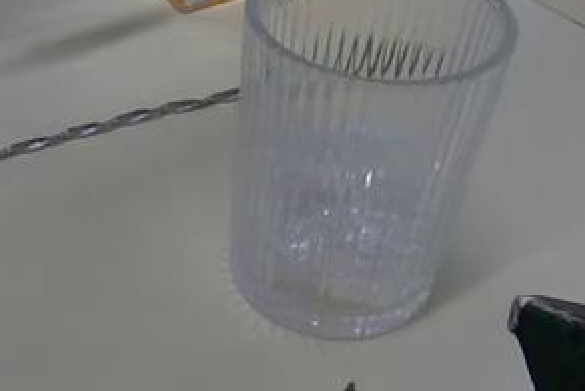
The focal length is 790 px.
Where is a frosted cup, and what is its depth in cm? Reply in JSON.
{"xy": [375, 49], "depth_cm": 23.5}
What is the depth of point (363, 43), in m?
0.23
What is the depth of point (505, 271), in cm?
26.3
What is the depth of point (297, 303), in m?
0.24
